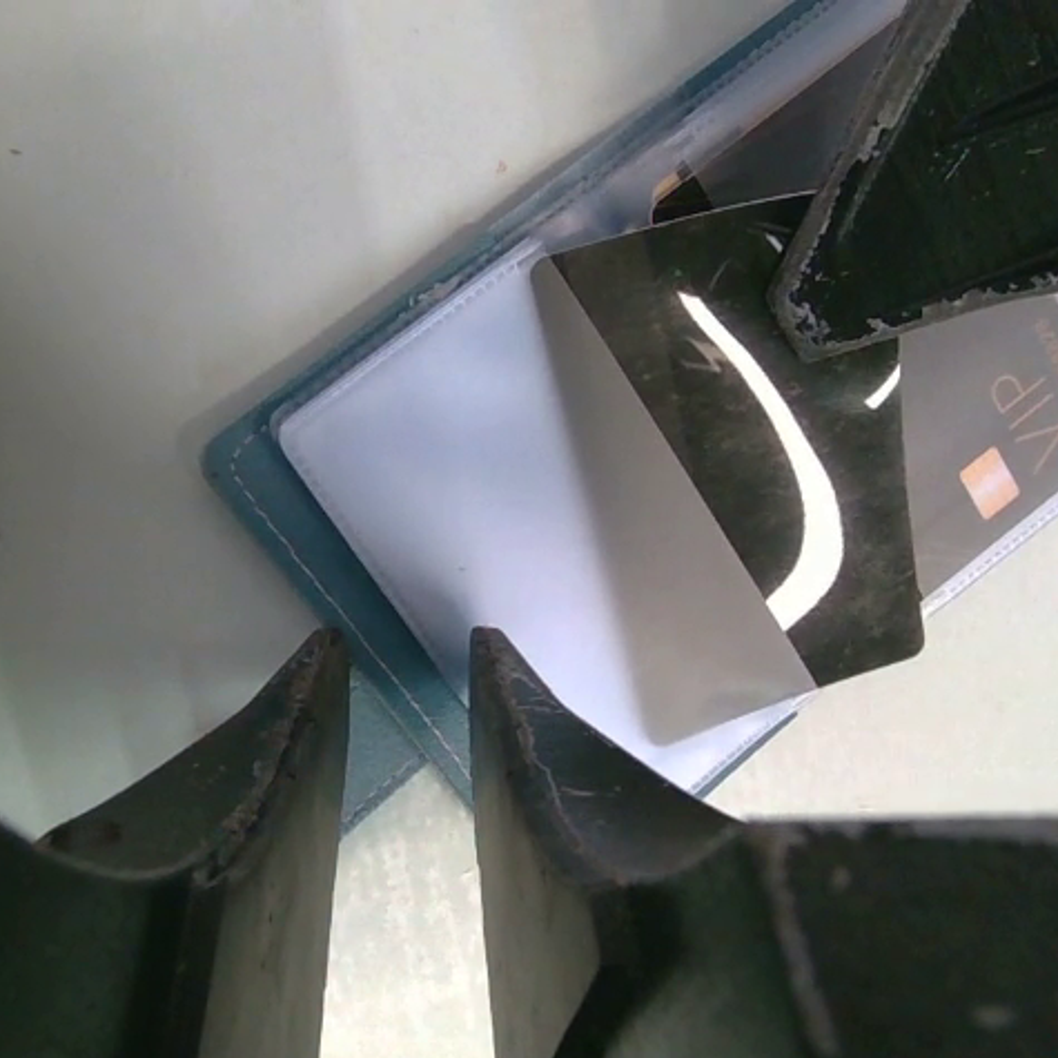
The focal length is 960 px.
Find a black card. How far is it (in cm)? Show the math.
Location: (780, 428)
Edges: (693, 481), (897, 353)
Apparent span = √((897 - 693)² + (481 - 353)²) = 241 px
Physical span ≈ 3.8 cm
Depth = focal length · physical span / apparent span = 960 · 3.8 / 241 = 15.1 cm
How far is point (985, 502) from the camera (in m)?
0.168
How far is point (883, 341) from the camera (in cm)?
15.2
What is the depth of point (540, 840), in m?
0.072
